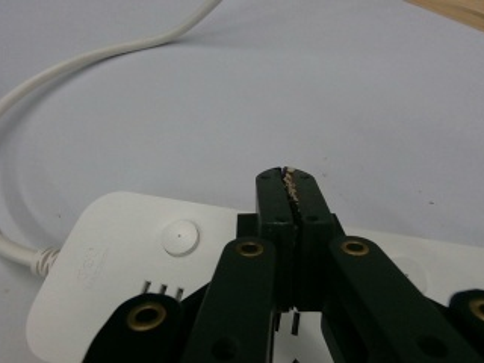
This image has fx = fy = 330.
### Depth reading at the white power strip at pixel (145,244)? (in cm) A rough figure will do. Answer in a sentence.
Along the camera's viewing axis, the white power strip at pixel (145,244) is 13 cm out.

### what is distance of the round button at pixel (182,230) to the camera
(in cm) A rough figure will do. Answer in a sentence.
From where the picture was taken, the round button at pixel (182,230) is about 13 cm away.

